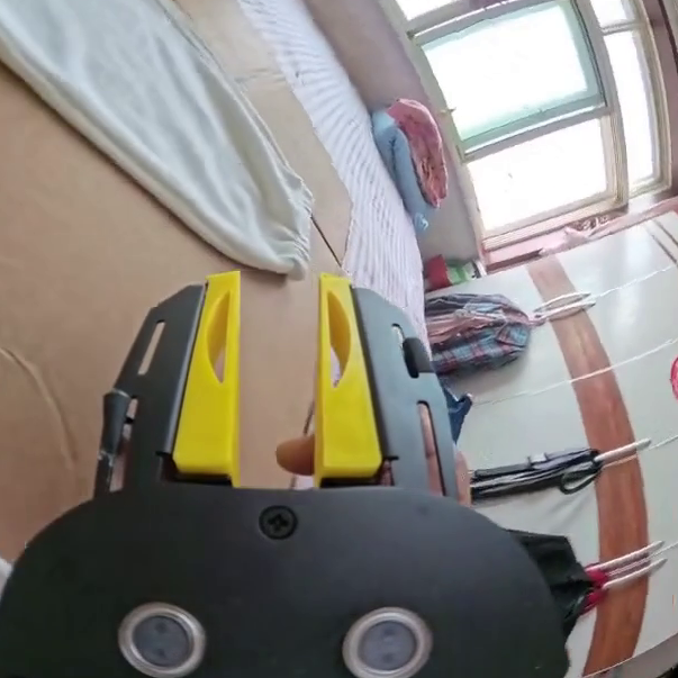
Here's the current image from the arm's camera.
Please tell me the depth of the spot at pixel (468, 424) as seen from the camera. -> 178.5 cm.
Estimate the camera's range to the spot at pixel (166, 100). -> 22.0 cm.
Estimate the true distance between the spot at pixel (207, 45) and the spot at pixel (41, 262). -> 42.7 cm.
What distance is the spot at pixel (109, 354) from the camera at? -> 15.9 cm.
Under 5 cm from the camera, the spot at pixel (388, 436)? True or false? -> False.
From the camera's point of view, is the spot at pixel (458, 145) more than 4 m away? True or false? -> False.
